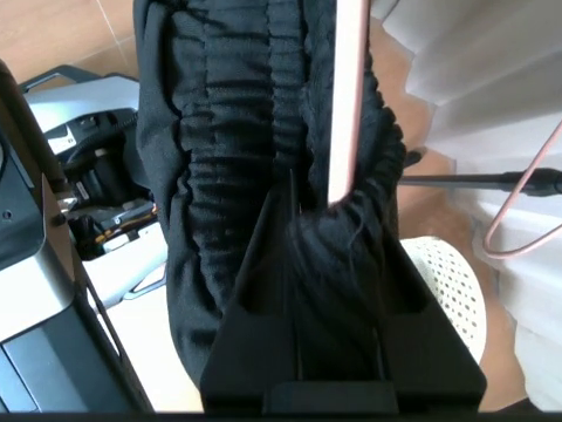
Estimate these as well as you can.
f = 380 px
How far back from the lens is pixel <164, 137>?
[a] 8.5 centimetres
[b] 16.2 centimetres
[b] 16.2 centimetres
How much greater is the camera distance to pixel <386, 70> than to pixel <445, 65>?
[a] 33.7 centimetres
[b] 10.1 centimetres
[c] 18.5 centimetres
[c] 18.5 centimetres
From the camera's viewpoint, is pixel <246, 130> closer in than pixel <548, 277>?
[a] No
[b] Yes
[b] Yes
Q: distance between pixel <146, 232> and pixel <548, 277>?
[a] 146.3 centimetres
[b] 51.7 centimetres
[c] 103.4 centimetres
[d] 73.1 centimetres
[c] 103.4 centimetres
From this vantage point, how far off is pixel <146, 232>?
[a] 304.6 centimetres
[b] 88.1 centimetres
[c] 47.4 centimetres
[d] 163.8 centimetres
[b] 88.1 centimetres
